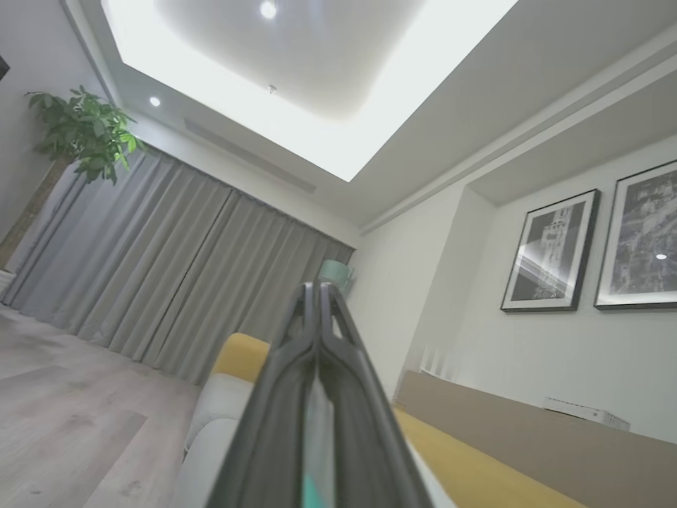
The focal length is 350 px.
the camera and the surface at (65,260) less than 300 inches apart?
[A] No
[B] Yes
[B]
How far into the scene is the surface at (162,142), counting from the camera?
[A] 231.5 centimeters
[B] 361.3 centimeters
[B]
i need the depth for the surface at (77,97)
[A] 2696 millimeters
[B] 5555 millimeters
[A]
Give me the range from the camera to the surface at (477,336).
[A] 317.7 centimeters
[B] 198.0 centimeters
[B]
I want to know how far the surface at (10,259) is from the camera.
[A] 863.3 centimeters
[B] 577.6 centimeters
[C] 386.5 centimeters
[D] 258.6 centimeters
[D]
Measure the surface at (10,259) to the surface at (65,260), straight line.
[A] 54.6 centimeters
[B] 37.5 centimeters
[A]
